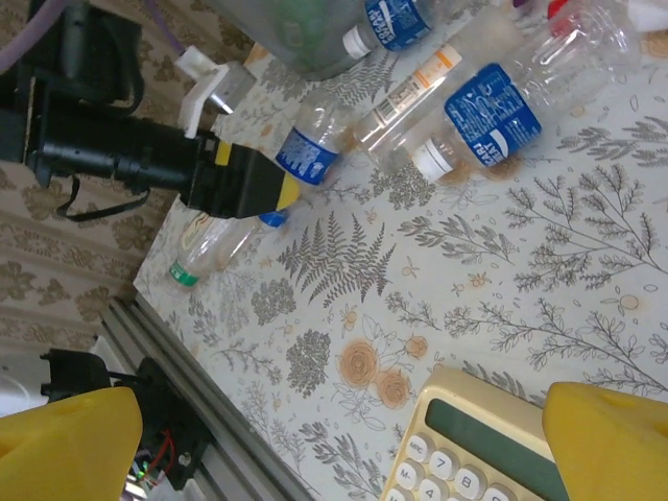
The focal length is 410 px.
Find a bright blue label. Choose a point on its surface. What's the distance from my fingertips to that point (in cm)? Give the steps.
Where the fingertips would meet: at (342, 405), depth ≈ 9.3 cm
Bright blue label: at (495, 120), depth ≈ 28.3 cm
Forward = object depth - fingertip depth = 28.3 - 9.3 = 19.0 cm
Right of the fingertips ≈ 10.9 cm
Down from the fingertips ≈ -12.6 cm
Straight-line distance = √(forward² + right² + down²) = √(19.0² + 10.9² + (-12.6)²) = 25.3 cm
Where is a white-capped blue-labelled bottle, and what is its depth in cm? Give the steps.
Location: (318, 136)
Edges: (293, 126), (342, 150)
Size in pixels = √((342 - 293)² + (150 - 126)²) = 55 px
True size ≈ 5.6 cm
Depth = focal length × true size / size in pixels = 410 × 5.6 / 55 = 41.7 cm
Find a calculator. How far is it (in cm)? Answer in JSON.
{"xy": [474, 444], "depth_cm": 25.1}
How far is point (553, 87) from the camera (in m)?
0.312
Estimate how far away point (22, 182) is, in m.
0.607
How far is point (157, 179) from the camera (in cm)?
33.5
